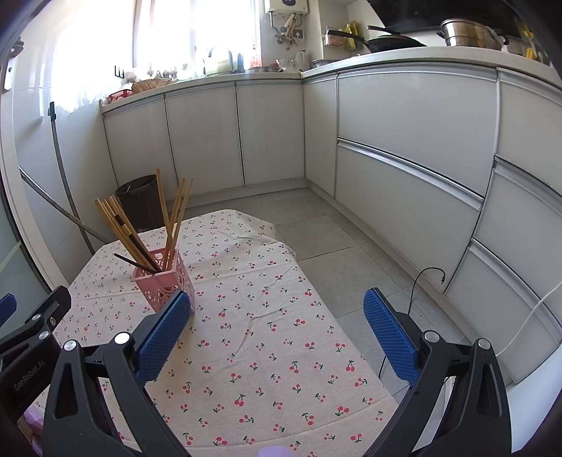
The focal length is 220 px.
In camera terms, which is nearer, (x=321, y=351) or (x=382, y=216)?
(x=321, y=351)

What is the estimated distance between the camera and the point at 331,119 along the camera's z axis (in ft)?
3.069

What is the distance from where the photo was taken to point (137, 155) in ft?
3.307

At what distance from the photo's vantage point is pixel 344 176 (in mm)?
969

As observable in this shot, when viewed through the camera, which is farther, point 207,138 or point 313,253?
point 207,138

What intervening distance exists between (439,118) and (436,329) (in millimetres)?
620

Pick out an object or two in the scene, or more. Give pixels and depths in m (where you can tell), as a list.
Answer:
- black cable [415,281]
- cloth [266,352]: 0.275 m
- holder [164,281]: 0.283 m

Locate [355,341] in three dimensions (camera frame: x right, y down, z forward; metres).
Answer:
(0.222, 0.308, 0.528)

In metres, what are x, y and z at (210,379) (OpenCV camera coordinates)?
(-0.091, 0.200, 0.234)

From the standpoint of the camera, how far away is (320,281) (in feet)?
2.444

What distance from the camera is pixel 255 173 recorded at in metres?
1.311

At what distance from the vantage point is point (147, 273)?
30.4 centimetres

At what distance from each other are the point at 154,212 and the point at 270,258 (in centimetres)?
82.3

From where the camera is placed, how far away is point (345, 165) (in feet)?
3.049

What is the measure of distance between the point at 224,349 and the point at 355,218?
2.915 ft

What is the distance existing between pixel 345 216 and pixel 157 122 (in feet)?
3.816

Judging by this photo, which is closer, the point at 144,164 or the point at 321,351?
the point at 321,351

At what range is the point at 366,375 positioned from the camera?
0.737 ft
